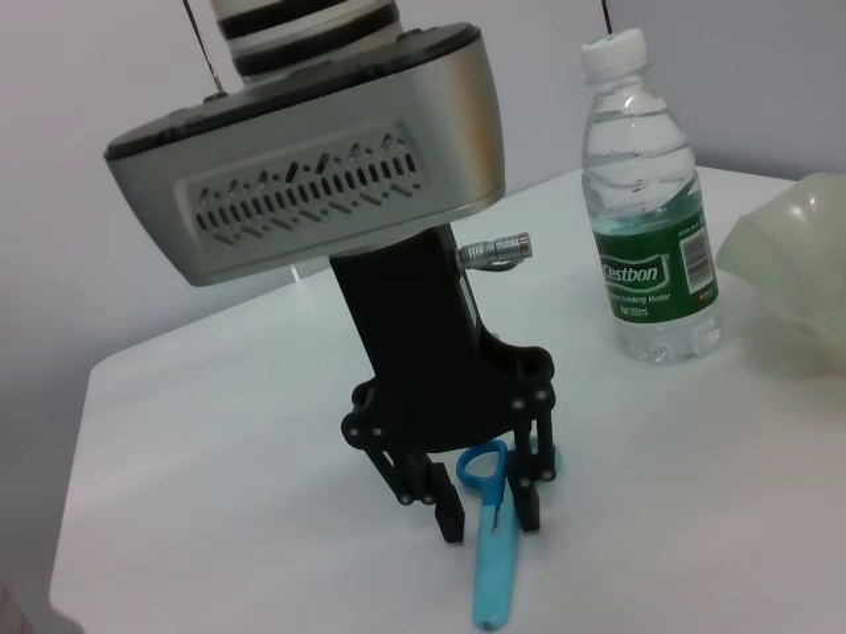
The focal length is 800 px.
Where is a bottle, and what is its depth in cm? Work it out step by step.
Position in the image: (639, 177)
Endpoints: (608, 36), (678, 359)
Apparent span = √((678 - 608)² + (359 - 36)²) = 330 px
Physical span ≈ 17.7 cm
Depth = focal length · physical span / apparent span = 800 · 17.7 / 330 = 42.9 cm
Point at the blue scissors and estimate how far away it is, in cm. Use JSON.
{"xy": [497, 518], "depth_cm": 36.6}
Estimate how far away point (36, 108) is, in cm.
71.1
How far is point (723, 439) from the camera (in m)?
0.378
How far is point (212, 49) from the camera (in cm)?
74.2
